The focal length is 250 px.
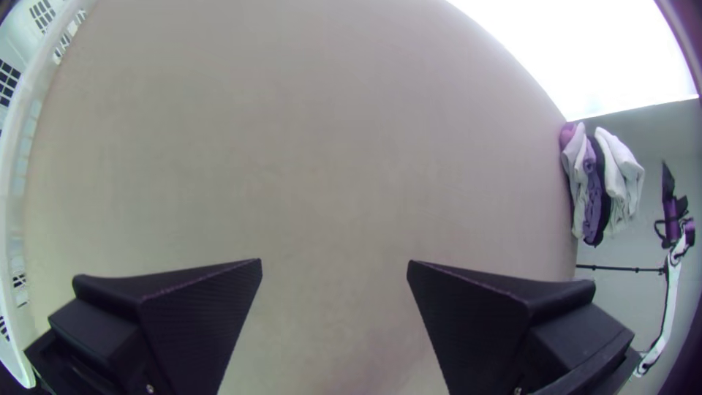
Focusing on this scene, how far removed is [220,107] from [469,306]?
200 millimetres

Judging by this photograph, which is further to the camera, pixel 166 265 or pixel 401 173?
pixel 401 173

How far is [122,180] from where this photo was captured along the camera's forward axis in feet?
0.47

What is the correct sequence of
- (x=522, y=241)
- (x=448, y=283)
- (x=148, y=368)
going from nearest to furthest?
(x=148, y=368) → (x=448, y=283) → (x=522, y=241)

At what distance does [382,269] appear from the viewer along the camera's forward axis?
22.2 cm

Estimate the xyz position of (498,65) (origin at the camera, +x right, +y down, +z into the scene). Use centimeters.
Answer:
(31.1, -25.9, 34.8)

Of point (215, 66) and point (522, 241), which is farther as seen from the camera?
point (522, 241)

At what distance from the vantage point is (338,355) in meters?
0.20

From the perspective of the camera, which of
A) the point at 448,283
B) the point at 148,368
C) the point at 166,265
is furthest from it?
the point at 166,265

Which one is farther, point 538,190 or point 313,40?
point 538,190

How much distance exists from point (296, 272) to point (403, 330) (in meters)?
0.13

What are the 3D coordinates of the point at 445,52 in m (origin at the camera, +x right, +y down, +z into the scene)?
(0.158, -0.210, 0.282)

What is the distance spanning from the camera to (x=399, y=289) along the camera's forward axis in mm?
229

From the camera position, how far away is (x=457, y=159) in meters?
0.27

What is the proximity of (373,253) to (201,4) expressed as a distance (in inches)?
11.66

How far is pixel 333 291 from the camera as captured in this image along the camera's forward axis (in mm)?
203

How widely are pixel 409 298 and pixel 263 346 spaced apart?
14.7 cm

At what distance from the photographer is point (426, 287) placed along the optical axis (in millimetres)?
90

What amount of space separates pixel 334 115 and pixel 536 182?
424 mm

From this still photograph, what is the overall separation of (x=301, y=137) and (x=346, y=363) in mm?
208

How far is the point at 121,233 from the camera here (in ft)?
0.46

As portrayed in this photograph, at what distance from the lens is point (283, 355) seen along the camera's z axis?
0.598ft

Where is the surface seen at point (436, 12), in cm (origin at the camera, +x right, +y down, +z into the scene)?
(16.4, -30.1, 28.9)
